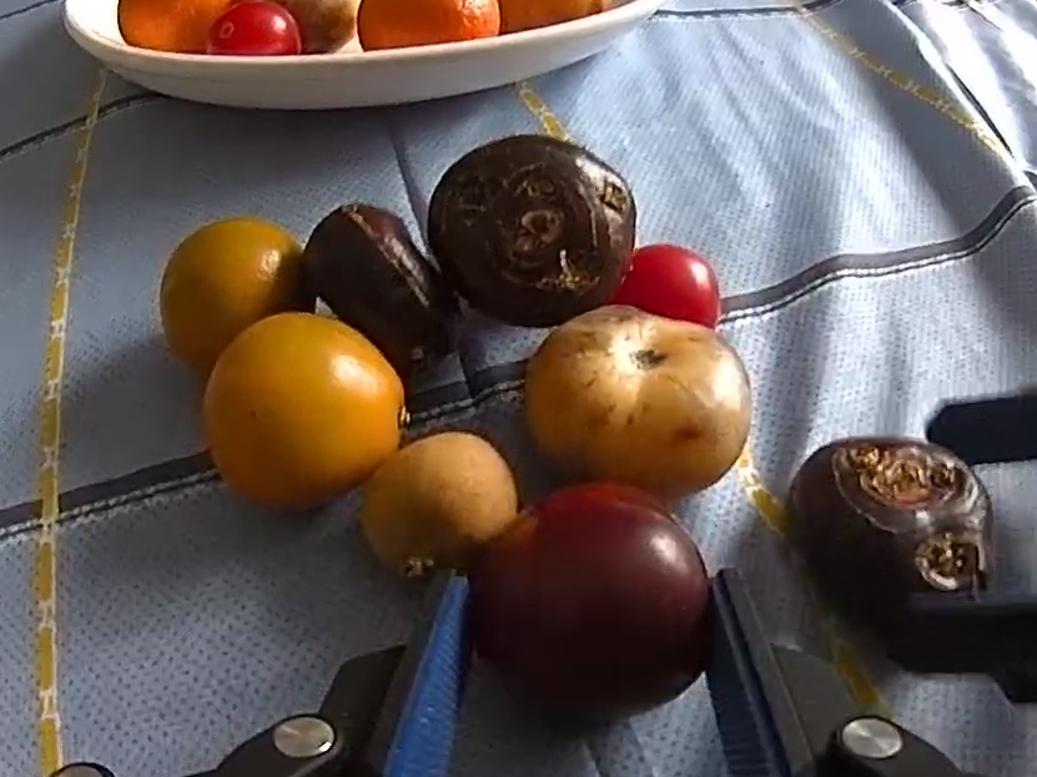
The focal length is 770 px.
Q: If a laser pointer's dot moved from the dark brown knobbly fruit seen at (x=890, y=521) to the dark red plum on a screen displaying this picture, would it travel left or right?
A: left
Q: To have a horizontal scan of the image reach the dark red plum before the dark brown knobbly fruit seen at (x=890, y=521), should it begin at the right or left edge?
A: left
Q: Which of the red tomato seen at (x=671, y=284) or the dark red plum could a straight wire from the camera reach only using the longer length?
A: the red tomato
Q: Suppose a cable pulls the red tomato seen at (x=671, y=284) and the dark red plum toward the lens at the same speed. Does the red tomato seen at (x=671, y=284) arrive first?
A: no
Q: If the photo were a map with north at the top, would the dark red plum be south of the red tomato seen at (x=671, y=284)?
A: yes
